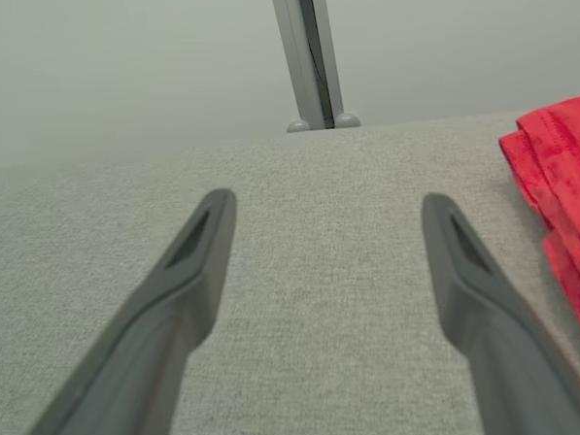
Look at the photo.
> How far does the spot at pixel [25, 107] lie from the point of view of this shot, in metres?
0.821m
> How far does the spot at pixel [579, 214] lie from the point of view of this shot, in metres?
0.191m
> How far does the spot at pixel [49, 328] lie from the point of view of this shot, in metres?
0.275m
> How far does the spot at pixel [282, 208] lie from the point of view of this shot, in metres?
0.323m
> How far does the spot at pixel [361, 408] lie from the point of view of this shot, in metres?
0.195m
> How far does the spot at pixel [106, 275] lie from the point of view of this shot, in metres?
0.303m
